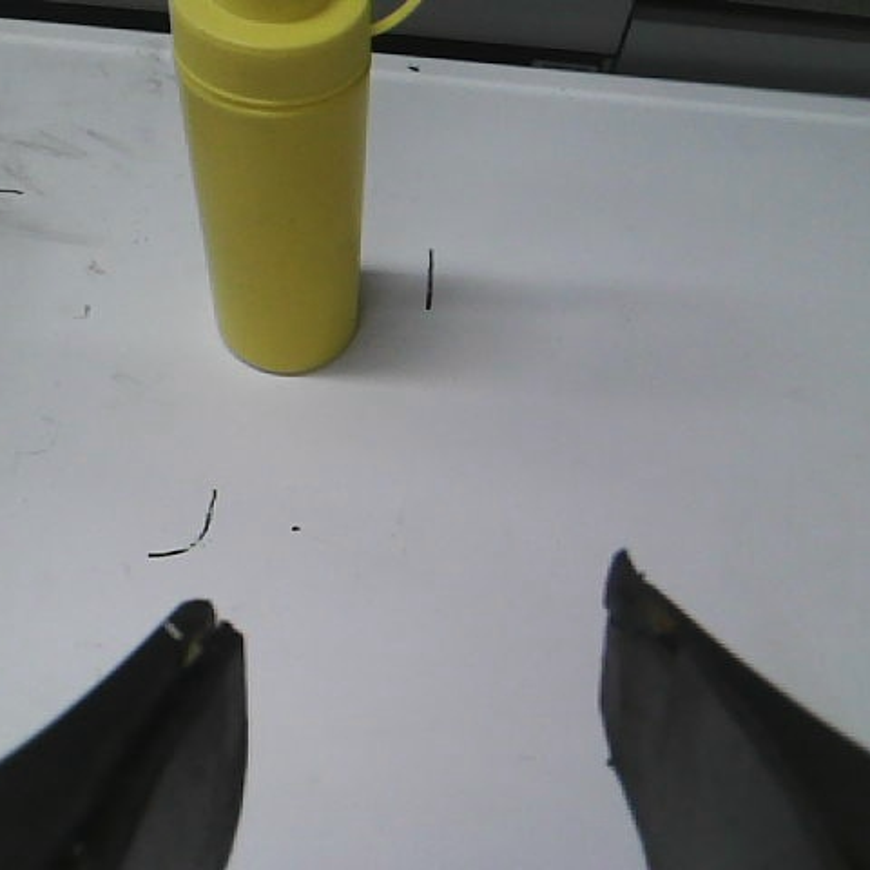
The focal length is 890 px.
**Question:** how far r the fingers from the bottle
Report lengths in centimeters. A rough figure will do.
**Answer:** 20 cm, roughly.

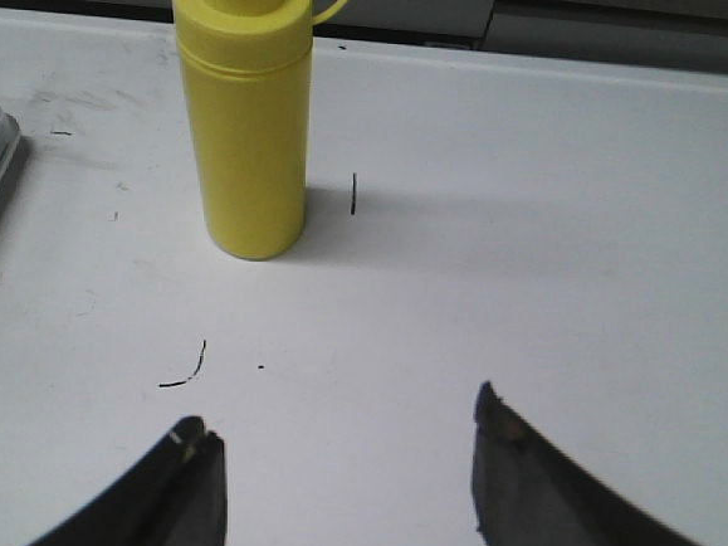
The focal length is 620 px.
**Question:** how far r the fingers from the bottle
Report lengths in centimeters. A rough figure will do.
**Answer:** 20 cm, roughly.

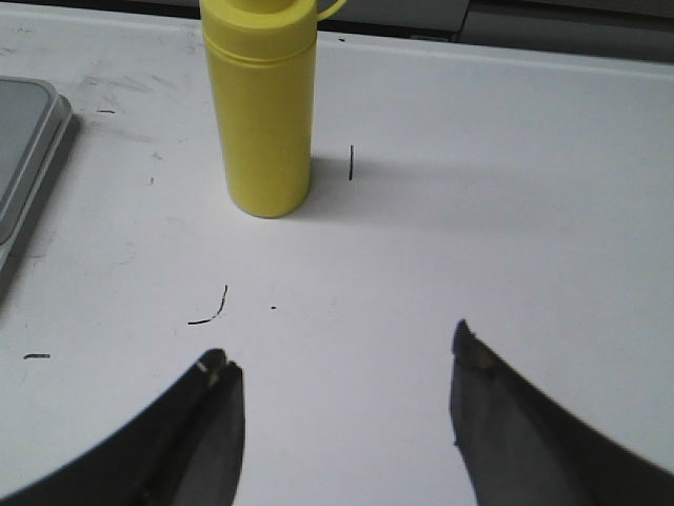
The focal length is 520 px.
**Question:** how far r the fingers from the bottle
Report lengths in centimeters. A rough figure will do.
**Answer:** 20 cm, roughly.

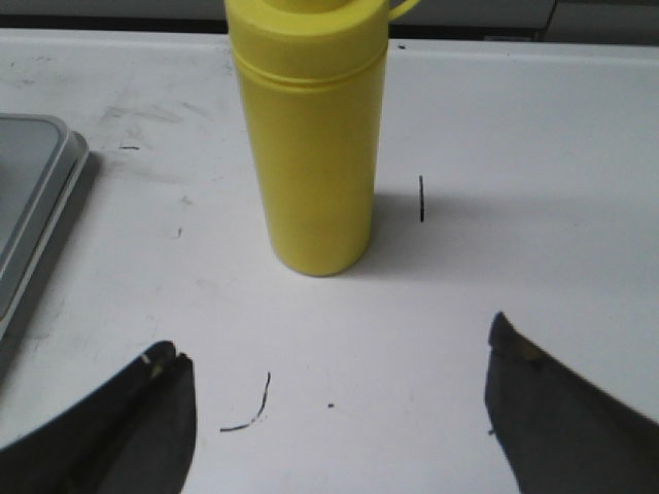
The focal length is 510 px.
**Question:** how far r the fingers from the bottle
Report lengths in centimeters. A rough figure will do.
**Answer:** 11 cm, roughly.

